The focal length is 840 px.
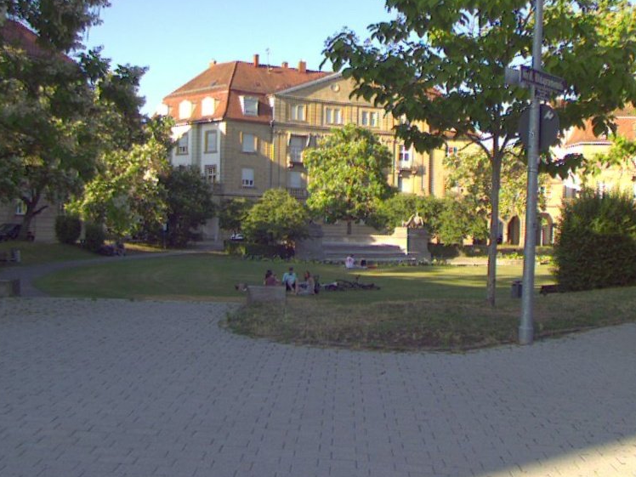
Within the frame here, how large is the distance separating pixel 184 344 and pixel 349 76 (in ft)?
18.8

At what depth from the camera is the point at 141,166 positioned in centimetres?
6019

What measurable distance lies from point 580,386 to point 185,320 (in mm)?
5394

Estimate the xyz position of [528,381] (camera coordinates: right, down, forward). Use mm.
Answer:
(1970, 1297, 8004)

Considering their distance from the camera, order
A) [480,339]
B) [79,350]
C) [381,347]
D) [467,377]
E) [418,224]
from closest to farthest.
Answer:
[467,377], [79,350], [381,347], [480,339], [418,224]

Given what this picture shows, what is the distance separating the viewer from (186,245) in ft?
226

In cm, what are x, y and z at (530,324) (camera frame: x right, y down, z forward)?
(266, 104, 1072)

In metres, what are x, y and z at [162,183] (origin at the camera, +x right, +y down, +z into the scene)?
(-11.51, -3.94, 62.01)

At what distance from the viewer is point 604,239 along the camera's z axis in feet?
75.8

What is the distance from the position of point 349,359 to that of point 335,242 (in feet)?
205

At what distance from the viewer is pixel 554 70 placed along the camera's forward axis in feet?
38.1

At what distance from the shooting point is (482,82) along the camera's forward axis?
1269 cm

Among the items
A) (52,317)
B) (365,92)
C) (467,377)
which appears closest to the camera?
(467,377)

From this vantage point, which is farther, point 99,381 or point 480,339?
point 480,339

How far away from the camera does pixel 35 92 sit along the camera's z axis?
1531 centimetres

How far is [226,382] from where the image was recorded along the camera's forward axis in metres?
7.37

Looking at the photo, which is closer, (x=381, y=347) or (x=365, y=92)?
(x=381, y=347)

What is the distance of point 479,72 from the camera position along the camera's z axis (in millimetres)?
12064

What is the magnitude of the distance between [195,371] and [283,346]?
1.80m

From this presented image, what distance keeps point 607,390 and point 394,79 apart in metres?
6.75

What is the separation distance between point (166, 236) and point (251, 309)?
55553 mm

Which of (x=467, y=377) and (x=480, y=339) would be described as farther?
(x=480, y=339)

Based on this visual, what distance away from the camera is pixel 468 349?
31.9ft
